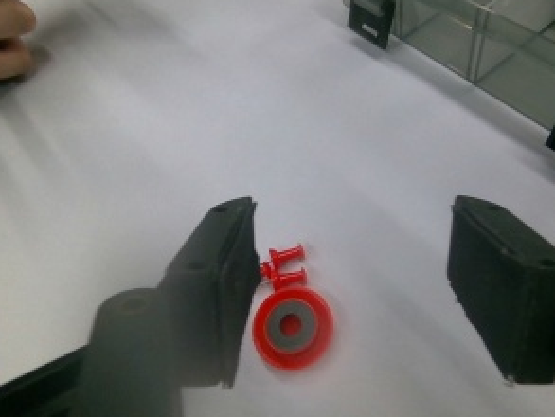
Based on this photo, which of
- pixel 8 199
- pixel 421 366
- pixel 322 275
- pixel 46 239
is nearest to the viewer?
pixel 421 366

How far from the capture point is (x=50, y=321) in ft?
0.61

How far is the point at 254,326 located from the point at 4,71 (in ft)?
0.77

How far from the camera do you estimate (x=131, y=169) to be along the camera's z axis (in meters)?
0.22

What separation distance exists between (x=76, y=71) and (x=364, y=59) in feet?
0.60

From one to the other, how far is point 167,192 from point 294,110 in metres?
0.07

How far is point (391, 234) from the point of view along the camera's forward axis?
0.16 metres

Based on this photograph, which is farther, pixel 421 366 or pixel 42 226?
pixel 42 226

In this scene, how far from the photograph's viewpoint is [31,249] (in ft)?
0.69

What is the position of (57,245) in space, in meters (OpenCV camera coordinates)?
(-0.104, 0.018, 0.206)

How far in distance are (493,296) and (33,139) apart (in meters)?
0.26

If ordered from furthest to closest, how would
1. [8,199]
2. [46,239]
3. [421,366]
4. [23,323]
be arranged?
[8,199], [46,239], [23,323], [421,366]

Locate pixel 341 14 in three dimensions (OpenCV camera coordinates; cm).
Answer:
(3.8, -11.3, 23.5)

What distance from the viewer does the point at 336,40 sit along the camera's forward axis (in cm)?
22.5

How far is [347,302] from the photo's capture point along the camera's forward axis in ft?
0.51

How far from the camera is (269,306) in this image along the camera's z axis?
153 mm

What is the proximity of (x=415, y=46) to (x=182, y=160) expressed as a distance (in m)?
0.13

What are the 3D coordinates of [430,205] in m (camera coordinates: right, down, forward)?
(0.063, -0.001, 0.164)

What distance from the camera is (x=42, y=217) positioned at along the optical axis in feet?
0.72

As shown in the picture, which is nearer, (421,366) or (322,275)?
(421,366)

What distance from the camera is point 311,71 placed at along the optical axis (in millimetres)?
218

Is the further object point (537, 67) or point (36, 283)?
point (36, 283)

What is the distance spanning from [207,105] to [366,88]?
8.6cm
